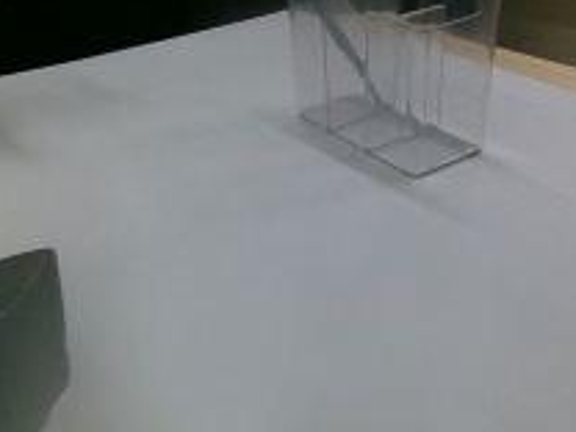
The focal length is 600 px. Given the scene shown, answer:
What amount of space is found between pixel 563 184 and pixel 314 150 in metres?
0.146

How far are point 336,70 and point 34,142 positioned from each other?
219mm

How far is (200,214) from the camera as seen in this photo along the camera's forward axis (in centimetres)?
32.4

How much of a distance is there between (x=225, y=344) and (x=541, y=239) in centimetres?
15.6

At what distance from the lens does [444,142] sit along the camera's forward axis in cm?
34.1

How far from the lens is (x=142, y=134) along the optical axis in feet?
1.388

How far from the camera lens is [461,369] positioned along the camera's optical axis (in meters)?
0.218

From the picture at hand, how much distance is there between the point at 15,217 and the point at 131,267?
9.6cm

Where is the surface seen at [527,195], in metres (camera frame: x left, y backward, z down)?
(-0.127, -0.317, -0.011)

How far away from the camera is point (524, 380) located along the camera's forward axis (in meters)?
0.210

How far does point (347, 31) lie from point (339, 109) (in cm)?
5.1

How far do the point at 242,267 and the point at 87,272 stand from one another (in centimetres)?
7.5

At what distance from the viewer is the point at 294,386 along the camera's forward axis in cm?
21.8

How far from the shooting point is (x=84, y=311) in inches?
10.36

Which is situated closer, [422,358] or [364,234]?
[422,358]

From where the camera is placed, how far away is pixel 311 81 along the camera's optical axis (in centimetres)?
39.6

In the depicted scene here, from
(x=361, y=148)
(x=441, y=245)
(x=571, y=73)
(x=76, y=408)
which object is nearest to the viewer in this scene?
(x=76, y=408)

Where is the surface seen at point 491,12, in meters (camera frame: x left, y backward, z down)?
(-0.106, -0.315, -0.106)

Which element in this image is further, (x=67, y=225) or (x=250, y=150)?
(x=250, y=150)

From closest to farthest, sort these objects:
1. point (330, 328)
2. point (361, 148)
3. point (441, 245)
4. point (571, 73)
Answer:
point (330, 328) < point (441, 245) < point (361, 148) < point (571, 73)

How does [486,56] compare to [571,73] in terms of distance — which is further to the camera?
[571,73]

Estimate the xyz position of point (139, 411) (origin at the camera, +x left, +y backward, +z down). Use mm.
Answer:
(53, -214, 70)

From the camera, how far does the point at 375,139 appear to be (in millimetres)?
357
